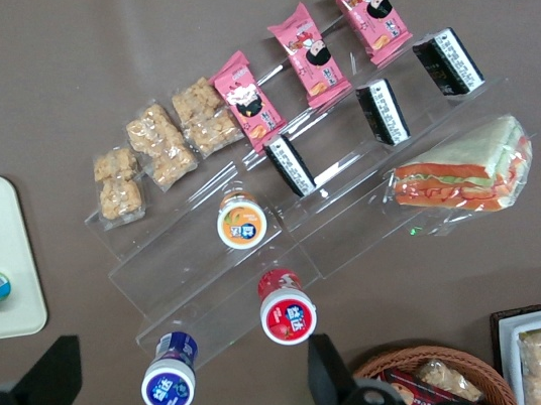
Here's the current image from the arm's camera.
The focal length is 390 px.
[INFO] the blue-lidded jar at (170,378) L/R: left
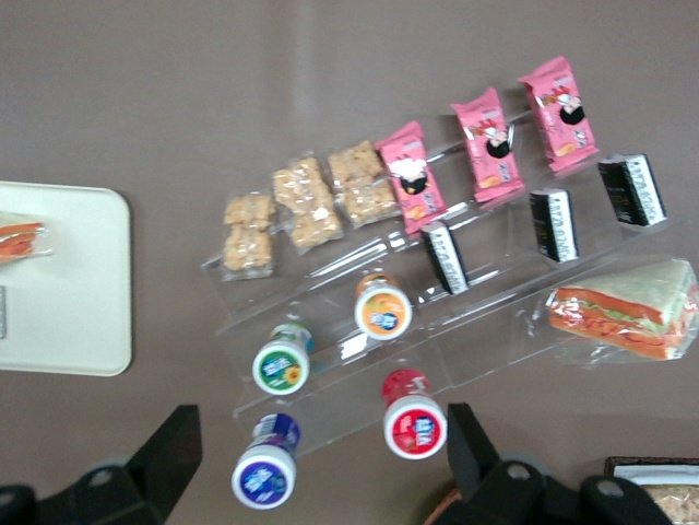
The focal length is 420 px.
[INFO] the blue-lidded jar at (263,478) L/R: left
